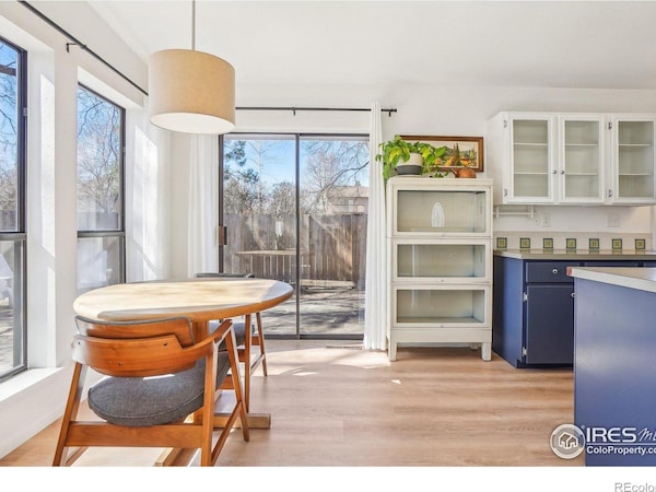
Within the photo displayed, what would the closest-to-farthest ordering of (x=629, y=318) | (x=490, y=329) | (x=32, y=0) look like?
1. (x=629, y=318)
2. (x=32, y=0)
3. (x=490, y=329)

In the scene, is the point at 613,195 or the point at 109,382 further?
the point at 613,195

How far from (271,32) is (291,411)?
246 centimetres

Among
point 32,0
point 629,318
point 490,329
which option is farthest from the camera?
point 490,329

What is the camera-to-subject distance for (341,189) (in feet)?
12.2

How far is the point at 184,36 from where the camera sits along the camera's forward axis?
2.75 metres

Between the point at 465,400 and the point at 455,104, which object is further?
the point at 455,104

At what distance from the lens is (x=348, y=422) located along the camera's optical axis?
82.3 inches

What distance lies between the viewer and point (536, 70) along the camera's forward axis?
3189mm

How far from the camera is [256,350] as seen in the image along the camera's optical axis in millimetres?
3392

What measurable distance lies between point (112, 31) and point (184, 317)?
2.37 metres

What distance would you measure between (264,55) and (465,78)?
173 cm

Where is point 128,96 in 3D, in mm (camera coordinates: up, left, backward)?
(1109, 1482, -2905)

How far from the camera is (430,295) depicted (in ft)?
10.9

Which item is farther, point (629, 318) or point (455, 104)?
point (455, 104)

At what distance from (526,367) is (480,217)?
1245 millimetres

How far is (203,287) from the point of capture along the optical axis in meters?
2.02

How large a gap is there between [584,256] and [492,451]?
1.76 meters

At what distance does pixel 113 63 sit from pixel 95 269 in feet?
4.71

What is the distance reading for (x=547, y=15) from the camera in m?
2.42

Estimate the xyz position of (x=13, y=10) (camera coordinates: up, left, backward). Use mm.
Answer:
(1106, 1475, -1844)

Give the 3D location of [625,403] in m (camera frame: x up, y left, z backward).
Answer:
(-0.55, -1.04, -1.33)

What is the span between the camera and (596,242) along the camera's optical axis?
353 cm
